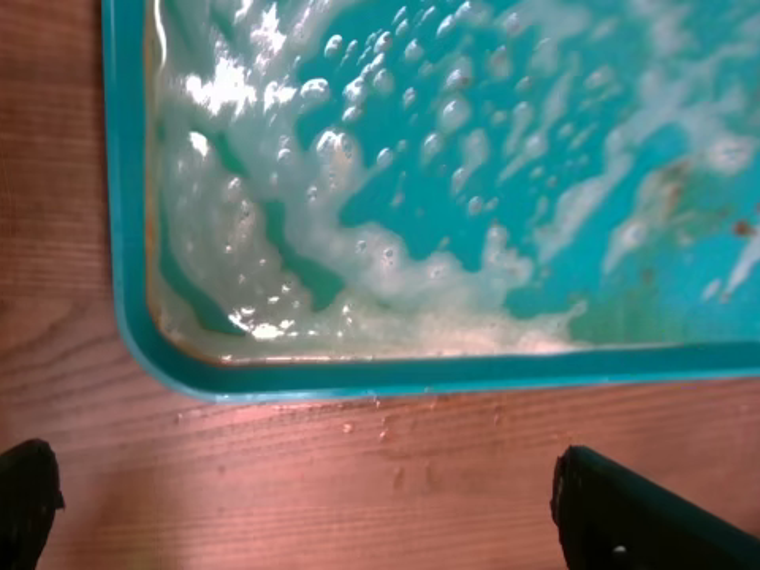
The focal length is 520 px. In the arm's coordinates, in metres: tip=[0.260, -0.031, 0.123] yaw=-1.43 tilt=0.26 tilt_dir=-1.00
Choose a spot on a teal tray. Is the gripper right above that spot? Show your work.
Teal tray: at (738, 338)
Going straight down, the gripper lands at: (231, 264)
Gap right in the picture ≈ 0.295 m
Gap up in the picture ≈ -0.064 m
Picture right, in the arm's axes = (cos(yaw), sin(yaw)) = (cos(-1.43), sin(-1.43)) = (0.140, -0.990)
Picture up, in the arm's axes = (-sin(yaw), cos(yaw)) = (0.990, 0.140)
Move = gap right × picture right + gap up × picture up = 0.295 × (0.140, -0.990) + (-0.064) × (0.990, 0.140) = (-0.022, -0.301) m
New position = tip + move = (0.260, -0.031) + (-0.022, -0.301) = (0.238, -0.332) m
Distance to move = √((-0.022)² + (-0.301)²) = 0.302 m
Lined up (within 0.02 m)? 0.302 ≥ 0.02, so no
